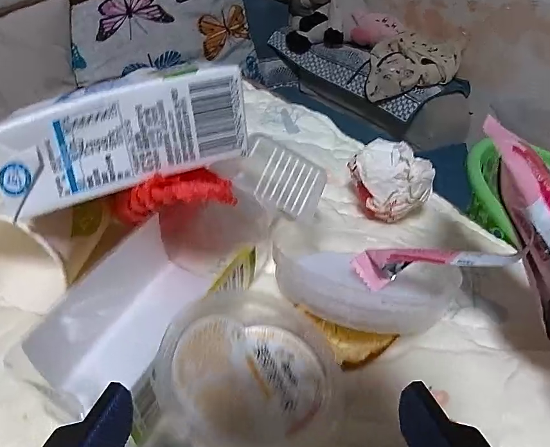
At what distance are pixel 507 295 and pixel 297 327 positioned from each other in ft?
0.503

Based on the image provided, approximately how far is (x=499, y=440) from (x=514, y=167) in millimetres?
120

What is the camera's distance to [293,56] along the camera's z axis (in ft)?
4.147

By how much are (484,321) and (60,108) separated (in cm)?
23.0

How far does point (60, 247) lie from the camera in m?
0.163

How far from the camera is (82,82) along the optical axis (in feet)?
3.064

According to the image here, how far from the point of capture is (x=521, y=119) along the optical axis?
816 millimetres

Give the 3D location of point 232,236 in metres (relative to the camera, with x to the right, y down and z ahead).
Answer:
(-0.022, 0.007, 0.203)

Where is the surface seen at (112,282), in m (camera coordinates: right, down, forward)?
(-0.077, 0.026, 0.175)

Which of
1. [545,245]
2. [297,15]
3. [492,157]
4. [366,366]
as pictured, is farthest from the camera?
[297,15]

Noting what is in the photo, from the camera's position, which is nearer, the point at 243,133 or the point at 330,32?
the point at 243,133

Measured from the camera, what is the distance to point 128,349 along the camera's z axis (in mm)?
173

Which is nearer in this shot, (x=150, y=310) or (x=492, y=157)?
(x=150, y=310)

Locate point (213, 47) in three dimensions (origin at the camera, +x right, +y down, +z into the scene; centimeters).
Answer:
(-17.5, -52.6, 108.6)

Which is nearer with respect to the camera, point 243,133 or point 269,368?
point 269,368

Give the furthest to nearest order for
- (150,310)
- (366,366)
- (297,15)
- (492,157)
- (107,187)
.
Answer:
1. (297,15)
2. (492,157)
3. (150,310)
4. (366,366)
5. (107,187)

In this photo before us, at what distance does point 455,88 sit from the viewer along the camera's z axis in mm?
969

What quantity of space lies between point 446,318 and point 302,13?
1326 millimetres

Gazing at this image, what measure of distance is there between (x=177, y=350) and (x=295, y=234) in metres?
0.130

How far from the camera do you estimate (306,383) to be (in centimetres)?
13.7

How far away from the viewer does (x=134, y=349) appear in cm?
17.3

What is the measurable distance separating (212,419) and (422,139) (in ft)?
3.289

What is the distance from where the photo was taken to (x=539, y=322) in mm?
195
